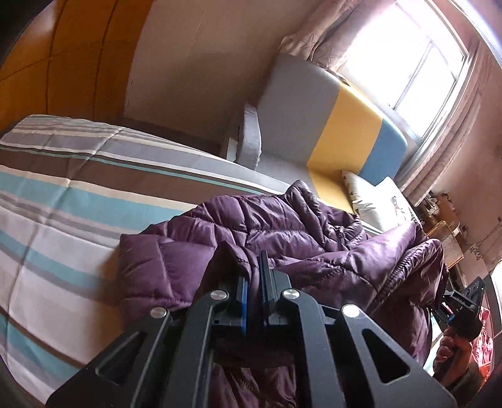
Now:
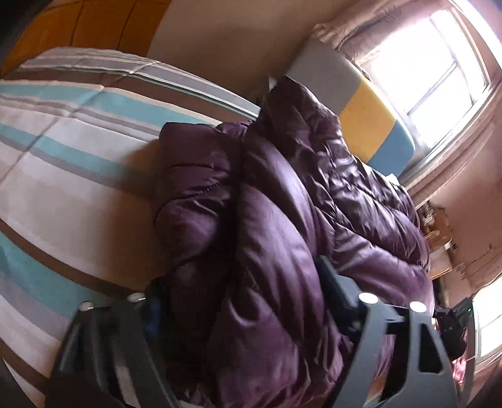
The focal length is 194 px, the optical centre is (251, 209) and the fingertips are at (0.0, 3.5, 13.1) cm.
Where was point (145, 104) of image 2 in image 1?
[106, 199]
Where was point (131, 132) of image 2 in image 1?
[98, 239]
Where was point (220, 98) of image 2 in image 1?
[180, 166]
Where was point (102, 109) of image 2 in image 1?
[71, 212]
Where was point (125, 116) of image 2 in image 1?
[90, 219]
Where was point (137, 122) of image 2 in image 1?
[102, 225]
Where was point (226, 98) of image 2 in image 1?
[187, 163]
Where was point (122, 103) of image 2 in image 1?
[87, 202]
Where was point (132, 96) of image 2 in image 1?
[94, 190]
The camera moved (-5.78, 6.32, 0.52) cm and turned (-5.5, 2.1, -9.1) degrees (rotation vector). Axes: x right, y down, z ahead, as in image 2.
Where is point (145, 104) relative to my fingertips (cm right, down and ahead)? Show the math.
Match in image 1: (106, 199)
Lens distortion: too large to triangulate
Depth by eye ≈ 17.5 cm
Right of the camera ≈ -12.4 cm
Down from the camera ≈ -12.2 cm
From the fingertips = (right, down, depth) - fingertips = (-12.4, -12.2, 17.5) - (0.0, 3.5, 13.1) = (-12.4, -15.7, 4.4) cm
If I closed now, would that point be between the fingertips? no
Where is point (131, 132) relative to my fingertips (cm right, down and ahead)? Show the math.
Match in image 1: (98, 239)
Lens distortion: too large to triangulate
Depth by eye ≈ 14.5 cm
Right of the camera ≈ -11.2 cm
Down from the camera ≈ -7.3 cm
From the fingertips = (right, down, depth) - fingertips = (-11.2, -7.3, 14.5) - (0.0, 3.5, 13.1) = (-11.2, -10.8, 1.4) cm
If I closed now, would that point be between the fingertips? no
